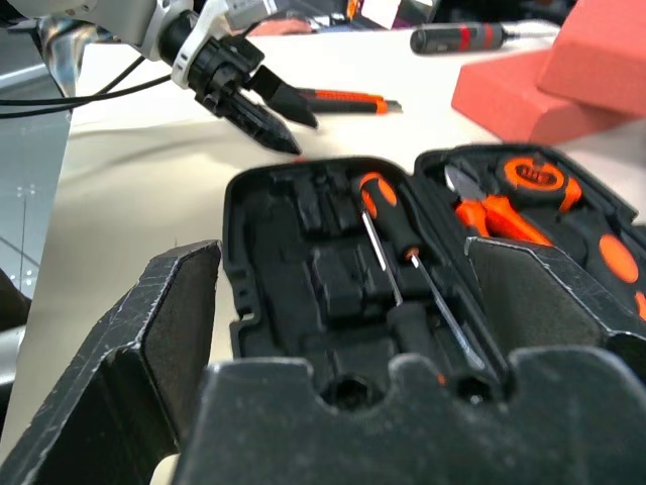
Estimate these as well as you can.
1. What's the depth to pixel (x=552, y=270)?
around 6.9 cm
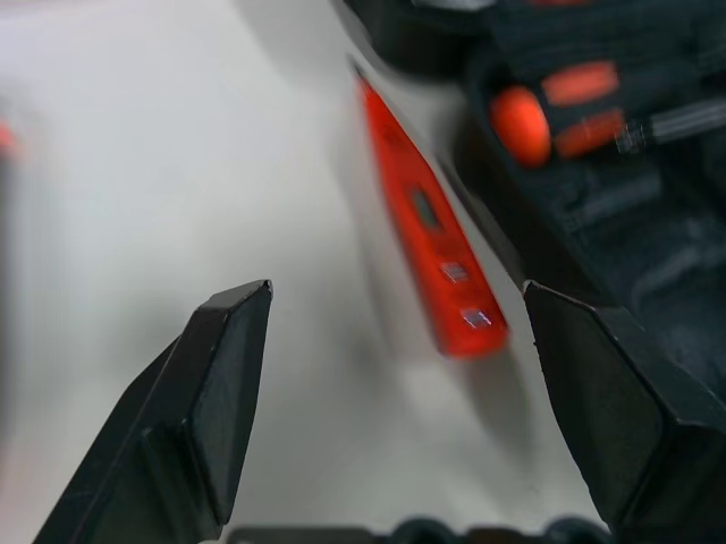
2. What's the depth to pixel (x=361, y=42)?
around 18.6 cm
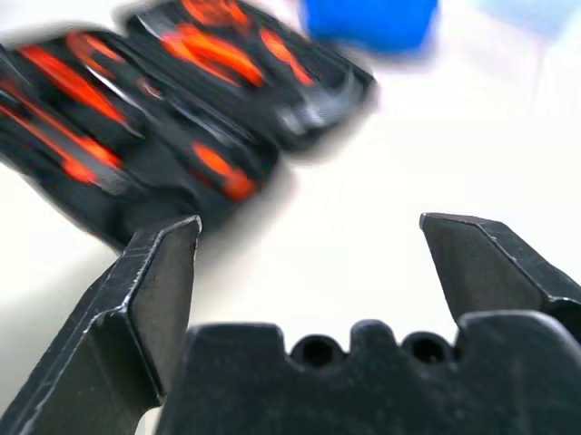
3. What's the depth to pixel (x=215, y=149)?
around 24.9 cm
